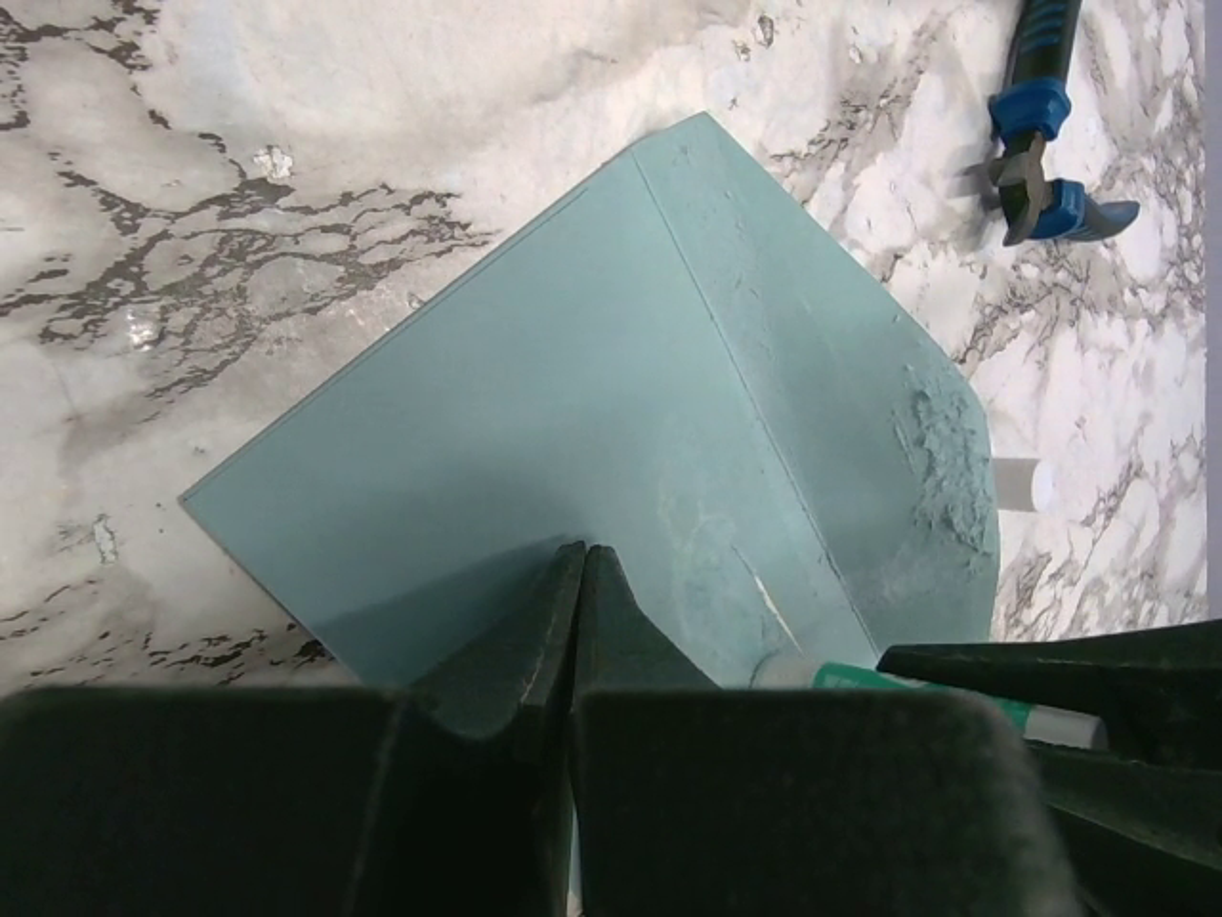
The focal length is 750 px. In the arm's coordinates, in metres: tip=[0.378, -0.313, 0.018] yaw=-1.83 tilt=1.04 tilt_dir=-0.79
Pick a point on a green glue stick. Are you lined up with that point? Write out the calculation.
Green glue stick: pixel (1041, 725)
Spot straight below the gripper: (568, 559)
Error right in the image: about 0.069 m
Error up in the image: about -0.032 m
Image right, in the arm's axes = (cos(yaw), sin(yaw)) = (cos(-1.83), sin(-1.83)) = (-0.256, -0.967)
Image up, in the arm's axes = (-sin(yaw), cos(yaw)) = (0.967, -0.256)
Move = error right * image right + error up * image up = 0.069 * (-0.256, -0.967) + (-0.032) * (0.967, -0.256) = (-0.049, -0.059) m
New position = tip + move = (0.378, -0.313) + (-0.049, -0.059) = (0.329, -0.372) m
Distance to move = sqrt((-0.049)^2 + (-0.059)^2) = 0.077 m
Lined up (within 0.02 m)? 0.077 >= 0.02, so no
